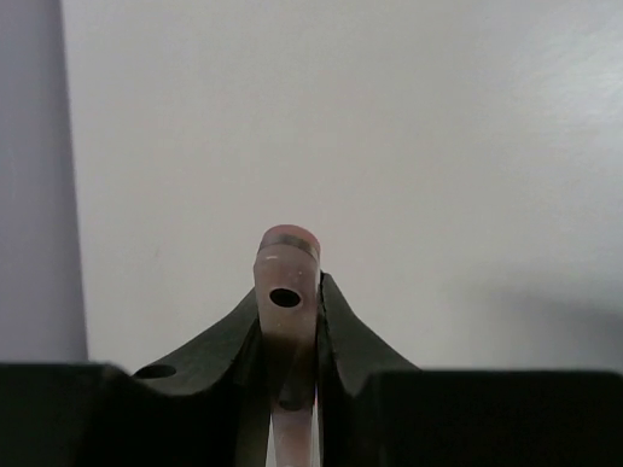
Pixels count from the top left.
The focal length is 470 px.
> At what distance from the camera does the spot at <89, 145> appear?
68.7 centimetres.
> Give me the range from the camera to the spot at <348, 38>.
33.3 centimetres.
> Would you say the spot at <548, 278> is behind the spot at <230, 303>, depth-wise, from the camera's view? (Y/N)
N.
